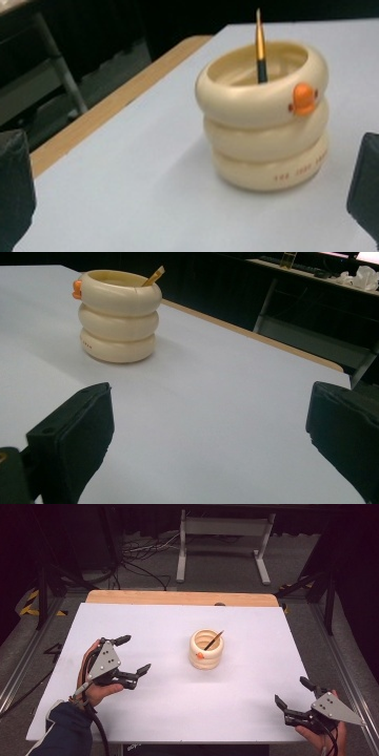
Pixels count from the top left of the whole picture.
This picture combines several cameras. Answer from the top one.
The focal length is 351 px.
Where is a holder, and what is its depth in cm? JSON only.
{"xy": [263, 126], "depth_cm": 25.8}
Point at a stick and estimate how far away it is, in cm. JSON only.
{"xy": [260, 45], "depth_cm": 29.8}
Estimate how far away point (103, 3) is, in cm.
262.6
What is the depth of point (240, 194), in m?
0.312
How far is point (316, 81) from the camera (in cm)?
25.0
